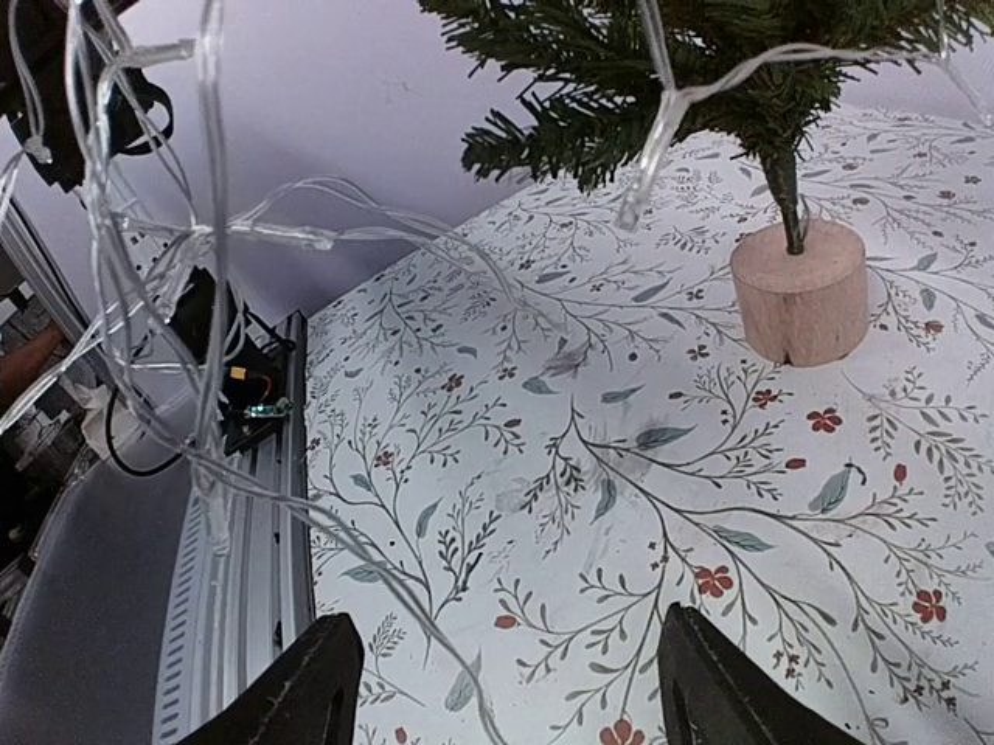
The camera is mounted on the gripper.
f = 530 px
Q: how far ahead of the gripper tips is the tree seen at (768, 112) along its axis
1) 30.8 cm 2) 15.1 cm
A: 2
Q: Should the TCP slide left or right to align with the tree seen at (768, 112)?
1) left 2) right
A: 2
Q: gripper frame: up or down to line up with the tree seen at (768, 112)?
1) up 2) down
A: 1
